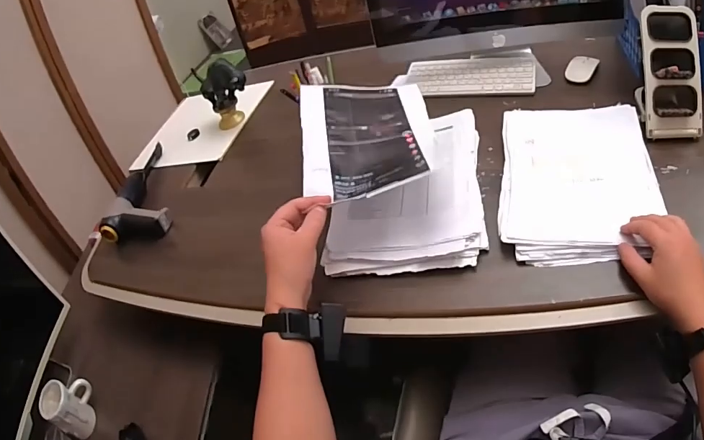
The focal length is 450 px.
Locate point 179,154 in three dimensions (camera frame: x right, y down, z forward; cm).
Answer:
(-42.3, -14.0, 101.2)

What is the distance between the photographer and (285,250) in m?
0.525

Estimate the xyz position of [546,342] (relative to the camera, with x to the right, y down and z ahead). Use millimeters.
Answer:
(334, 231, 725)

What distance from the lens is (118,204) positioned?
86.7 centimetres

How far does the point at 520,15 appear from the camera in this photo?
1.186 m

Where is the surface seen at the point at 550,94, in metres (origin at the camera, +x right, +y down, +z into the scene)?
(0.375, -0.239, 0.767)

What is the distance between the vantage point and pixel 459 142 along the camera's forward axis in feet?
2.323

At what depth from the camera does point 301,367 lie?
480 mm

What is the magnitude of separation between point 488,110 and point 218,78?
0.597 meters

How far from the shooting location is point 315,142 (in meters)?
0.637

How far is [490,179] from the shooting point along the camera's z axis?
0.668 meters

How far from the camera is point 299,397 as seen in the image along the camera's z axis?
1.485 ft

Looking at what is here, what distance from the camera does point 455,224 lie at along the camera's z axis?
1.939ft

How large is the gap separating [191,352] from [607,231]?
0.708 m
